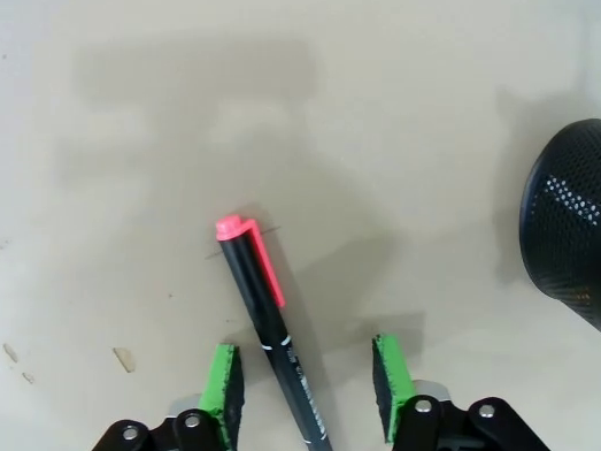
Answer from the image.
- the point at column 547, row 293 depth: 5.9 inches
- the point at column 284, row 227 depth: 5.6 inches
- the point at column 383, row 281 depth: 5.9 inches
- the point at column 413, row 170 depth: 5.5 inches
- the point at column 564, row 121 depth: 5.5 inches
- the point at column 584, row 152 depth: 4.8 inches
